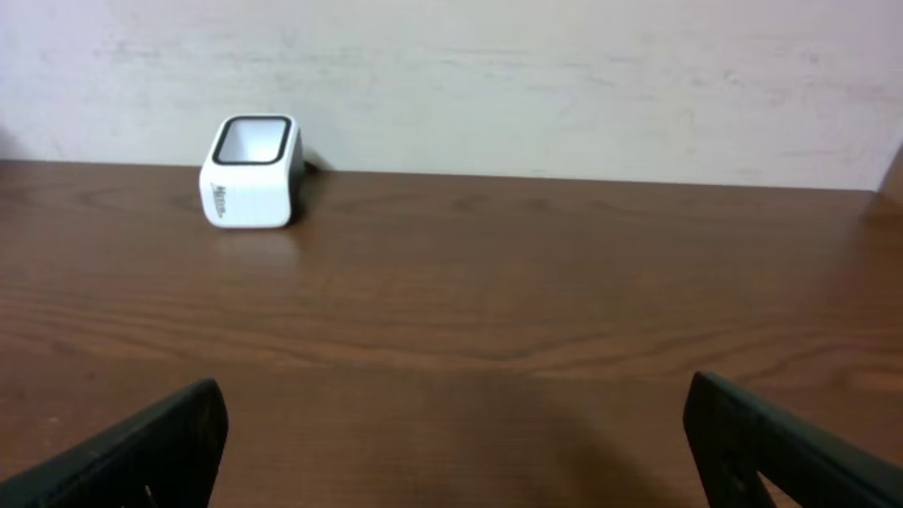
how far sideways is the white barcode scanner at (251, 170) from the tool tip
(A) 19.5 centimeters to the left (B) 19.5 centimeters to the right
A
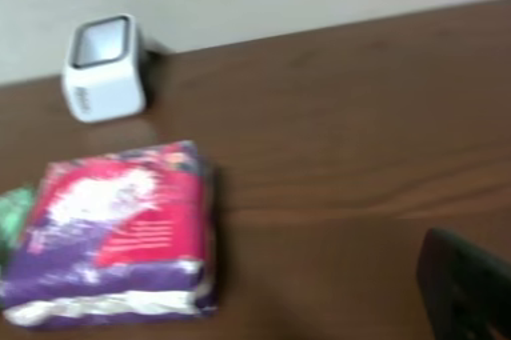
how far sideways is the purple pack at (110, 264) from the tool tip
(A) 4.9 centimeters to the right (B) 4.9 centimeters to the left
B
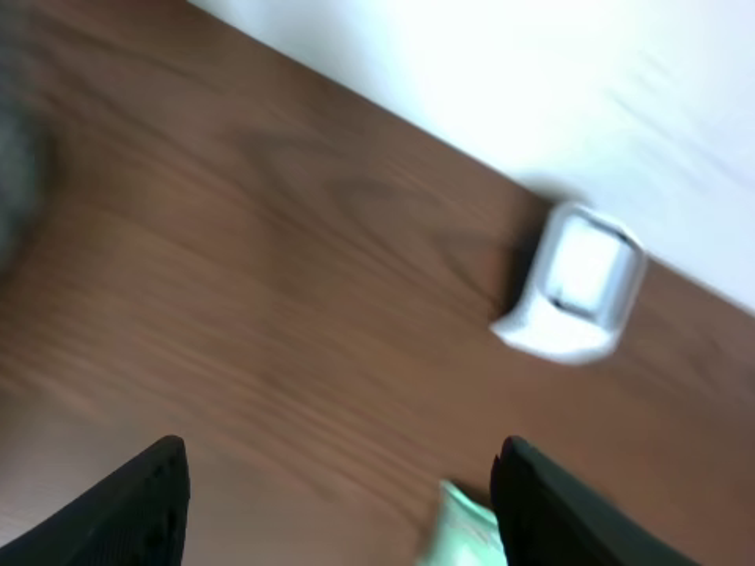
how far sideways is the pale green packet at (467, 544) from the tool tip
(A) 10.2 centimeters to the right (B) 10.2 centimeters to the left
A
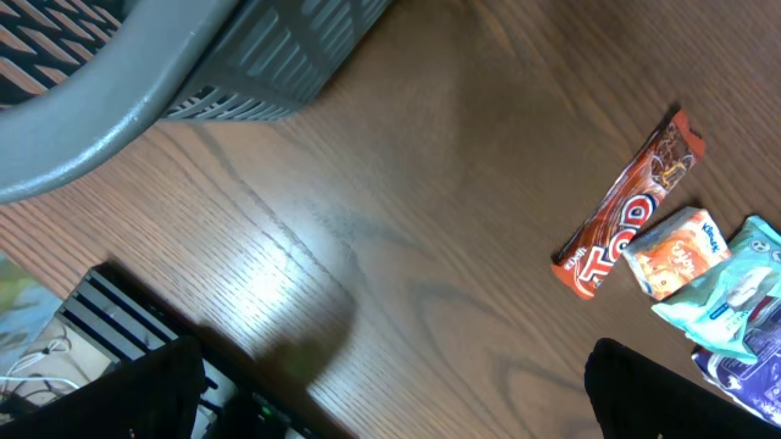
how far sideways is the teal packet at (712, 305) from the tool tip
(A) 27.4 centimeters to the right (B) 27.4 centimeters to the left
A
